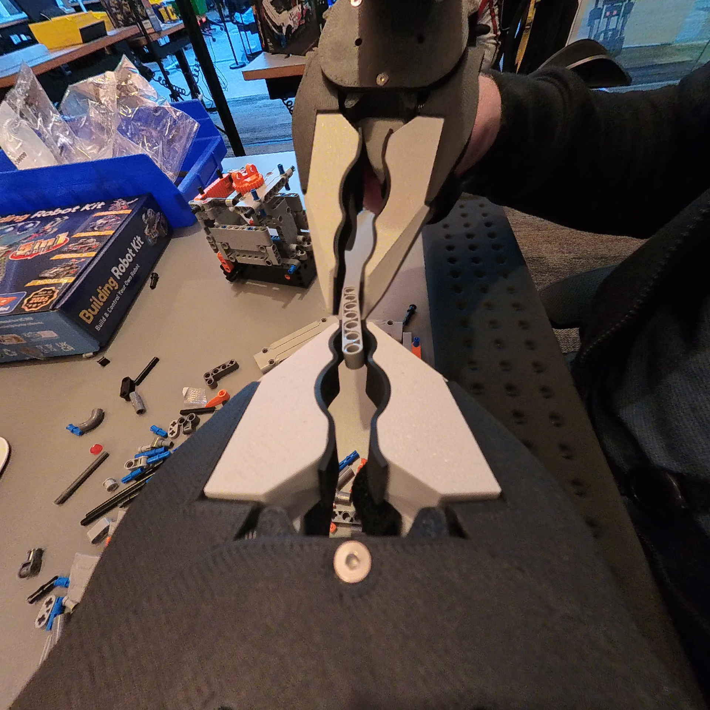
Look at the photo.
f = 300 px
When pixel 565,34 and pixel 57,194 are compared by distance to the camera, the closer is pixel 57,194.
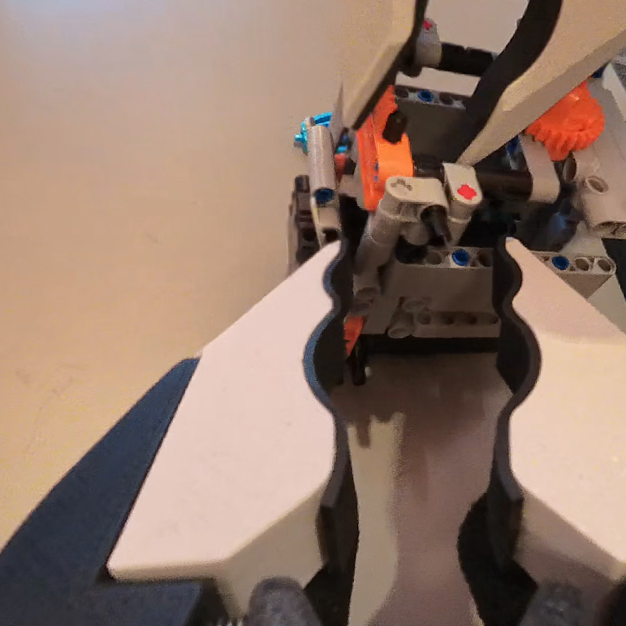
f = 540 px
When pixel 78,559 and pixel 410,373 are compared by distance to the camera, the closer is pixel 78,559.
